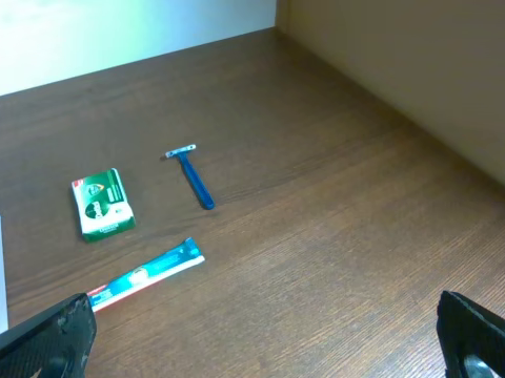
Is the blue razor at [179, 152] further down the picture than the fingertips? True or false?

False.

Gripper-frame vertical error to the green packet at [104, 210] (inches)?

The gripper should go 4.7 in down.

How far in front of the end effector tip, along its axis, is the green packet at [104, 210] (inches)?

Around 11.0 in to go.

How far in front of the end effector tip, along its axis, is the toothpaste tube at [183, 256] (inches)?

Around 9.6 in to go.

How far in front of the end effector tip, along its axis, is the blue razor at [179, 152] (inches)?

Around 15.8 in to go.

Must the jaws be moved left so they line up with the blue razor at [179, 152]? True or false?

True.

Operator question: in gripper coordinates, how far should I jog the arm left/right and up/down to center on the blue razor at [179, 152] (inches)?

It's 4.6 in left and 3.5 in down.

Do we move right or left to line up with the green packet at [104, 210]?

From what I can see, left.

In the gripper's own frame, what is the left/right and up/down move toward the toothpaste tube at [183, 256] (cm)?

Shift 8.4 cm left and 15.8 cm down.

